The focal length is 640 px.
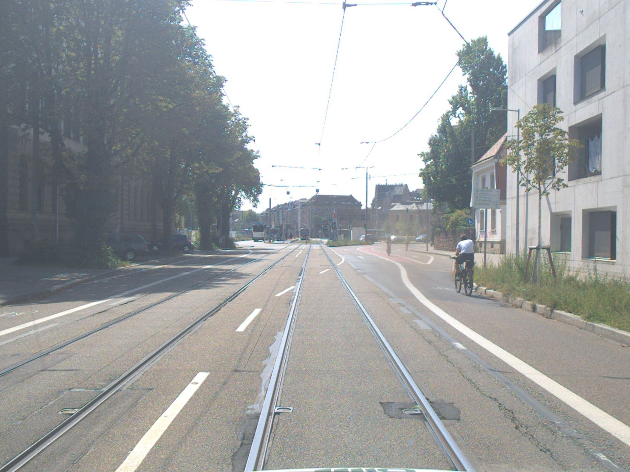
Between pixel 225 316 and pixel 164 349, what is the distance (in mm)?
3178

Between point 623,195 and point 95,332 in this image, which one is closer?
point 95,332

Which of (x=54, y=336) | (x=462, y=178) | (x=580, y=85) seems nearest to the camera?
(x=54, y=336)

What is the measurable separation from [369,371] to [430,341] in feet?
7.65

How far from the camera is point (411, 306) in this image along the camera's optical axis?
44.8 ft

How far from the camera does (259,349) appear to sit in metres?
8.84

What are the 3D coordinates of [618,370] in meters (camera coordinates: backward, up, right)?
(-7.79, -1.59, 3.76)

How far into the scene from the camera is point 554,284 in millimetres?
14174

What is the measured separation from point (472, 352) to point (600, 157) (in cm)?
2198

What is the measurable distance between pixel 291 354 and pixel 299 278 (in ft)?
45.9

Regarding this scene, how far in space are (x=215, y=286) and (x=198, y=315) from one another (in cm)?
684

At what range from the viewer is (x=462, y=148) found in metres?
73.5

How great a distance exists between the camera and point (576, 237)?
28.6m

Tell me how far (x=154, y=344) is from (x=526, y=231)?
99.1ft

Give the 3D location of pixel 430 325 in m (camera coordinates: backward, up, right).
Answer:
(-10.70, -1.44, 1.95)

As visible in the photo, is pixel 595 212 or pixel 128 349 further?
pixel 595 212

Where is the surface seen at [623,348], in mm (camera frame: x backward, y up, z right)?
(-9428, -1608, 4626)

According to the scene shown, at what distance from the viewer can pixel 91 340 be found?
922cm

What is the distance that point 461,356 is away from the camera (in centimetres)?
810

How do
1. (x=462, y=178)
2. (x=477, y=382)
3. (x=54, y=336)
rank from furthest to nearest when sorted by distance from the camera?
1. (x=462, y=178)
2. (x=54, y=336)
3. (x=477, y=382)

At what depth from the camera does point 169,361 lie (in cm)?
791

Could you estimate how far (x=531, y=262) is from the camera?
1795cm

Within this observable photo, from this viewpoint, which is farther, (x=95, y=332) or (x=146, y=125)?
(x=146, y=125)
